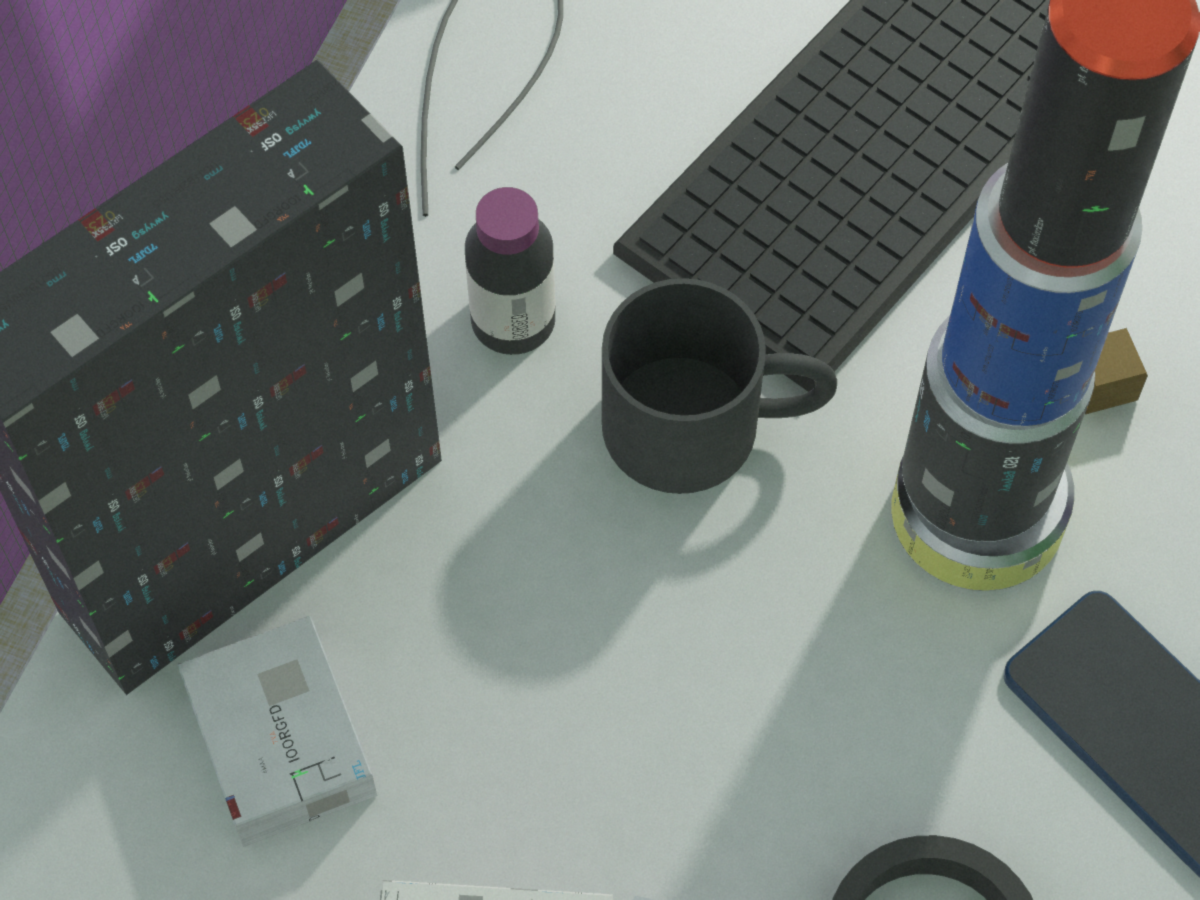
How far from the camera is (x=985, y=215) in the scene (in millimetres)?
1000

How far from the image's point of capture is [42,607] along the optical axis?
204.1cm

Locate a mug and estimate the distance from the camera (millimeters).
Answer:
(692, 373), 1267 millimeters

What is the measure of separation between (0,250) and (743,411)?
2.638 feet

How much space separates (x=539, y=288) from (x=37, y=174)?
713 mm

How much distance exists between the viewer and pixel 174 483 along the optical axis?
1.073 metres

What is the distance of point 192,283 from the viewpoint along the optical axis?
973 millimetres

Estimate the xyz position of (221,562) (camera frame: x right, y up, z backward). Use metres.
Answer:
(-0.174, -0.052, -1.159)

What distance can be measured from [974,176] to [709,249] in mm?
144

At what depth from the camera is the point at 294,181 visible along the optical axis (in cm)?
99.4

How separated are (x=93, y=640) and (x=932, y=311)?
0.452 m

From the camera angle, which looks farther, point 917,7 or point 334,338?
point 917,7

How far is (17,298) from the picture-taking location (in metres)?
0.970

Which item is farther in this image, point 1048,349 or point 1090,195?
point 1048,349

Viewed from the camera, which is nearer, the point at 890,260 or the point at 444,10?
the point at 890,260

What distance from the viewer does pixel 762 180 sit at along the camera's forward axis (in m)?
1.304

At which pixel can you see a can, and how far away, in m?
[1027,322], 1.013 m

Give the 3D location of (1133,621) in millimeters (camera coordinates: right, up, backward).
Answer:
(254, -82, -1201)

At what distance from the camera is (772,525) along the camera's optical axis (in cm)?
123.3
